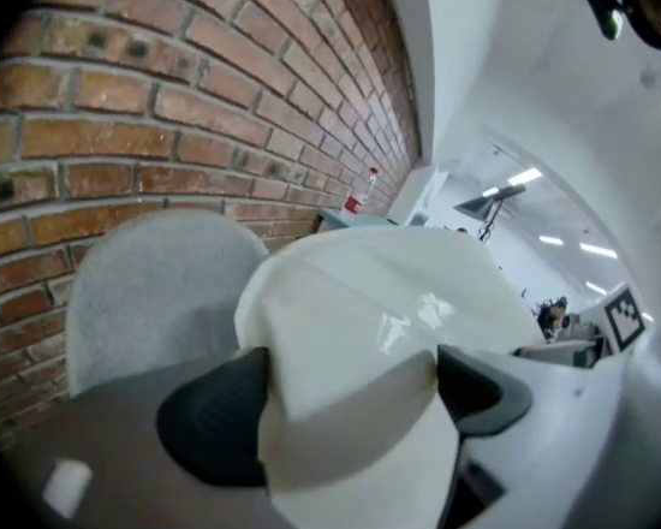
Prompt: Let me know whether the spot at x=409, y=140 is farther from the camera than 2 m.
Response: No

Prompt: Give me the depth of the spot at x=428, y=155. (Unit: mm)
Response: 1252

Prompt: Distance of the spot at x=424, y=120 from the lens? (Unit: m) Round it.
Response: 0.78

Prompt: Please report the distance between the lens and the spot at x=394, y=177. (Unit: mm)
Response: 1204

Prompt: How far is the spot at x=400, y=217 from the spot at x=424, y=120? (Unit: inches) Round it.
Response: 38

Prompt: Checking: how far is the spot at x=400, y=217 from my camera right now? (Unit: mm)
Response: 1668

